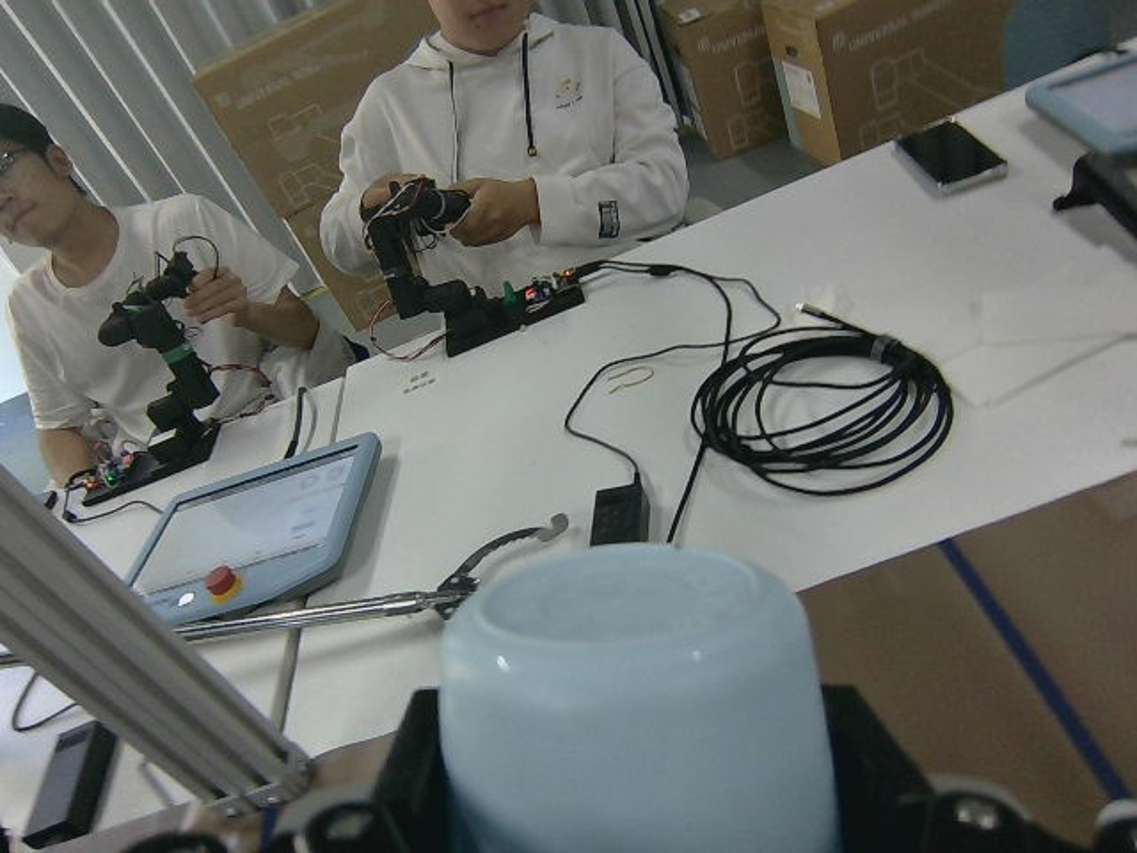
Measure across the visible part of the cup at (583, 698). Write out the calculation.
Actual size ≈ 5.5 cm
Edges: (439, 698), (819, 698)
Size in the image = 819 − 439 = 380 px
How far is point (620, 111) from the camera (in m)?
1.336
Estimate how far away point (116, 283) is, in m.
1.404
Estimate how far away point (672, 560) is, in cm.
14.1
